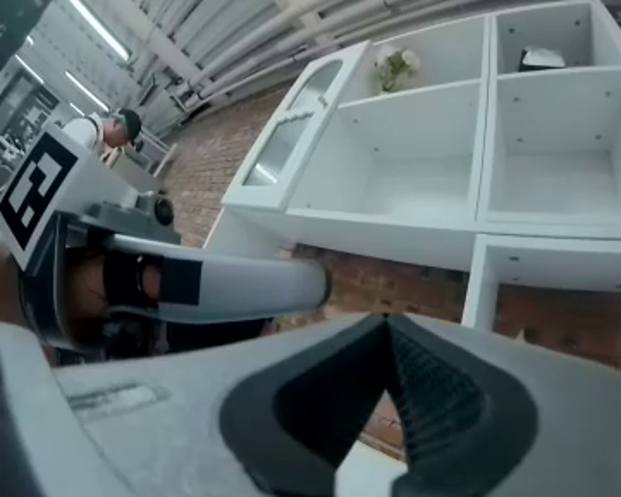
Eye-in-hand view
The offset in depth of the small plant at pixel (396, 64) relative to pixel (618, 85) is 44.6 centimeters.
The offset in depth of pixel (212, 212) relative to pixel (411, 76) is 102.5 centimeters.
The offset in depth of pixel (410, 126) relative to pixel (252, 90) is -182.9 centimeters.
